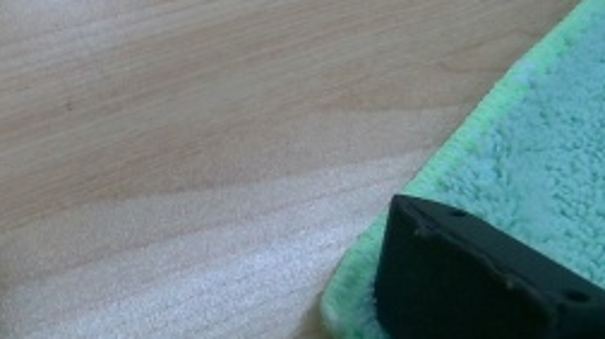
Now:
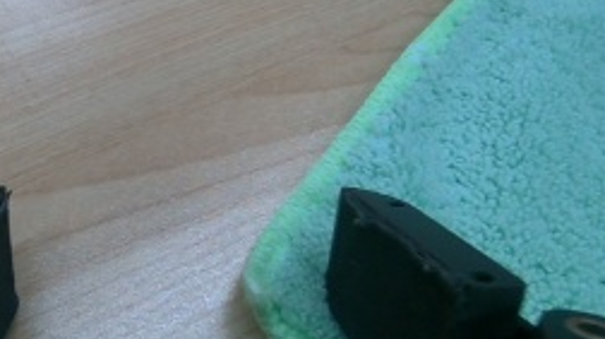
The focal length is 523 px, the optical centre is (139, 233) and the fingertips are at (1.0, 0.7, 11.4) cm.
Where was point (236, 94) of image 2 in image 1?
[324, 107]
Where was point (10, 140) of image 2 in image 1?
[88, 139]
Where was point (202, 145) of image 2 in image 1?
[289, 159]
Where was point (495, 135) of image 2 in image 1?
out of view
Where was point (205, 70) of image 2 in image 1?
[292, 79]
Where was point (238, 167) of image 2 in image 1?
[327, 185]
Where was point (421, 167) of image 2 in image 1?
[526, 194]
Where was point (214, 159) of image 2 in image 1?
[302, 176]
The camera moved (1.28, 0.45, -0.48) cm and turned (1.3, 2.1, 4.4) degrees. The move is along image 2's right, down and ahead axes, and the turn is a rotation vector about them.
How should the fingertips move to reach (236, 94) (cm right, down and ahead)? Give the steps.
In image 1: (324, 107)
Lens distortion: small
With the camera's turn undone = (324, 107) rotated by (-1.3, -2.1, -4.4) degrees = (292, 108)
Shift in x = 292 - 236 = 56 px
Pixels from centre = 292 - 139 = 153 px
Depth = (focal length * move right - pixels from centre * move ahead) / shift = (523 * 1.28 - 153 * (-0.48)) / 56 = (669.44 - (-73.44)) / 56 = 742.88 / 56 = 13.3 cm
Right of the camera = (x - centre x) * depth / focal length = (236 - 139) * 13.3 / 523 = 2.5 cm
Down from the camera = (y - centre y) * depth / focal length = (94 - 233) * 13.3 / 523 = -3.5 cm
From the fingertips = (right, down, depth) - fingertips = (2.5, -3.5, 13.3) - (1.0, 0.7, 11.4) = (1.5, -4.2, 1.9) cm
Between the fingers? no
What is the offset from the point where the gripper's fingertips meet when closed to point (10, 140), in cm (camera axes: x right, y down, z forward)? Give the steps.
In image 1: (88, 139)
Lens distortion: small
With the camera's turn undone = (88, 139) rotated by (-1.3, -2.1, -4.4) degrees = (62, 156)
Shift in x = 62 - 10 = 52 px
Pixels from centre = 62 - 139 = -77 px
Depth = (focal length * move right - pixels from centre * move ahead) / shift = (523 * 1.28 - (-77) * (-0.48)) / 52 = (669.44 - 36.96) / 52 = 632.48 / 52 = 12.2 cm
Right of the camera = (x - centre x) * depth / focal length = (10 - 139) * 12.2 / 523 = -3.0 cm
Down from the camera = (y - centre y) * depth / focal length = (140 - 233) * 12.2 / 523 = -2.2 cm
From the fingertips = (right, down, depth) - fingertips = (-3.0, -2.2, 12.2) - (1.0, 0.7, 11.4) = (-4.0, -2.9, 0.8) cm
Between the fingers? no
